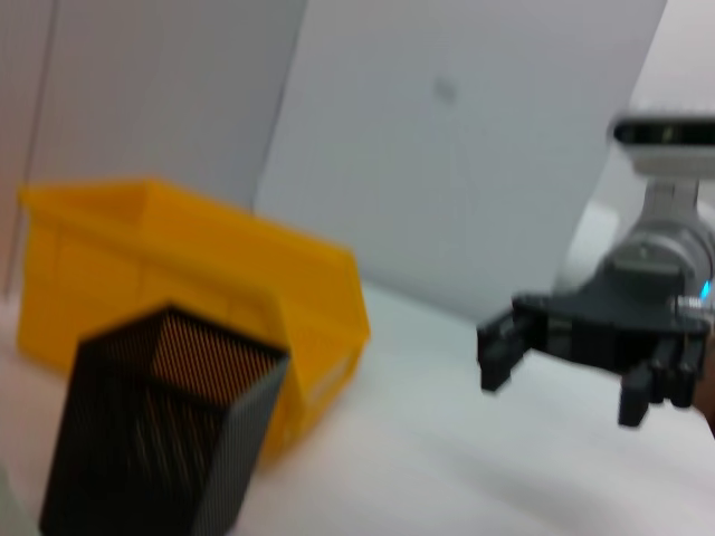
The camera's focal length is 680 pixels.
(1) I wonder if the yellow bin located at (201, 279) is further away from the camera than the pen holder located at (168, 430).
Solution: Yep.
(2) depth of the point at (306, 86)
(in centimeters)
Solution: I'd estimate 87.2 centimeters.
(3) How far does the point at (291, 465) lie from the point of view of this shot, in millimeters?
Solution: I'd say 433 millimeters.
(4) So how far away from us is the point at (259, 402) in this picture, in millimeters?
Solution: It's roughly 310 millimeters from the lens.
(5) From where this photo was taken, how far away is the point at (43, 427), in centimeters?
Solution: Depth: 39.7 centimeters.
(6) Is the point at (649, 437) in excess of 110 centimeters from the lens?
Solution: Nope.
